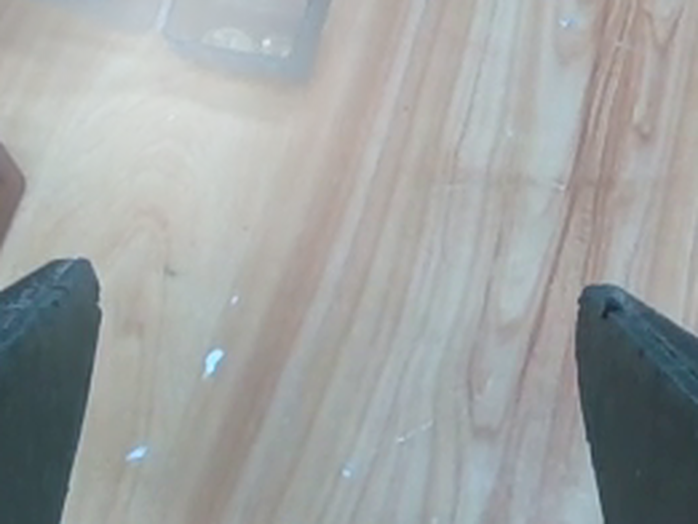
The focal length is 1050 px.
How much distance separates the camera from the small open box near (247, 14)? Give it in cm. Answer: 26.5 cm
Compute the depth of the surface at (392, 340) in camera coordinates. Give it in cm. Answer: 24.0 cm
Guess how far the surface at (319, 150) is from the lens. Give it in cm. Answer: 26.4 cm
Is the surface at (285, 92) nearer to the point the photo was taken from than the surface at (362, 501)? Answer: no
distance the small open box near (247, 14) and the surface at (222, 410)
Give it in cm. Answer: 10.0 cm
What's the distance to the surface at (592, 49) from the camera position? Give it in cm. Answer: 26.8 cm
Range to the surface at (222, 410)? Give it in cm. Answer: 23.7 cm
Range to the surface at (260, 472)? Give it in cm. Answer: 23.0 cm
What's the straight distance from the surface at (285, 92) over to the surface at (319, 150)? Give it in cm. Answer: 2.1 cm
